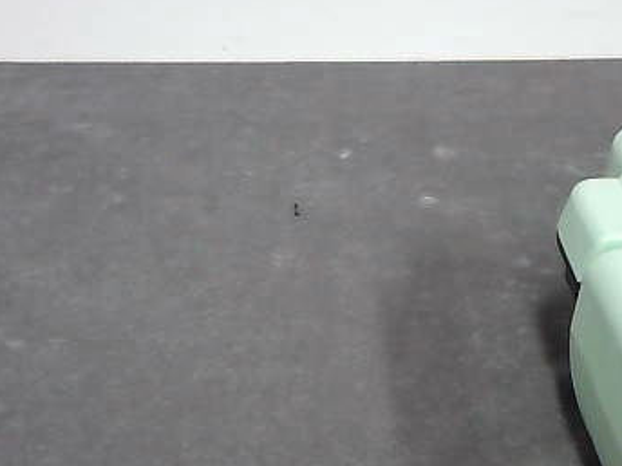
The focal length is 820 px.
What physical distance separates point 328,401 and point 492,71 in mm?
434

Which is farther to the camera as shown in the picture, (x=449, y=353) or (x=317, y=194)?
(x=317, y=194)

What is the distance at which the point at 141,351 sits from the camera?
0.35 m

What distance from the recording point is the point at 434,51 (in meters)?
0.71

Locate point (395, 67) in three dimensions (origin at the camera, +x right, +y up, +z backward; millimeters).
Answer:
(70, 136, -692)

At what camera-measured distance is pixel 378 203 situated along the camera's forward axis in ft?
1.53

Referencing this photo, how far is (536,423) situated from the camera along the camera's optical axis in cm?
29.9

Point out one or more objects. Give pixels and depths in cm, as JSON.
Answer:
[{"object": "dark grey table", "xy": [116, 331], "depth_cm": 36.5}]

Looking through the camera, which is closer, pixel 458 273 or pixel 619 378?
pixel 619 378

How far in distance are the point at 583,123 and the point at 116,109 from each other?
1.087 feet

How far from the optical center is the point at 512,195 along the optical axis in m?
0.47

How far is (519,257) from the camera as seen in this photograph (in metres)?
0.41

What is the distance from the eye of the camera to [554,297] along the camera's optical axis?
1.229 ft

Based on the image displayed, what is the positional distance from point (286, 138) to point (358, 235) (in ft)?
0.47

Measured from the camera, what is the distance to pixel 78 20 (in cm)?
70.3

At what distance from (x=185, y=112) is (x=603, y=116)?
0.972 ft

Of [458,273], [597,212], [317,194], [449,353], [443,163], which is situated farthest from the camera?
[443,163]

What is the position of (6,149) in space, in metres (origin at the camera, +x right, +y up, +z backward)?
(-0.194, 0.052, -0.555)
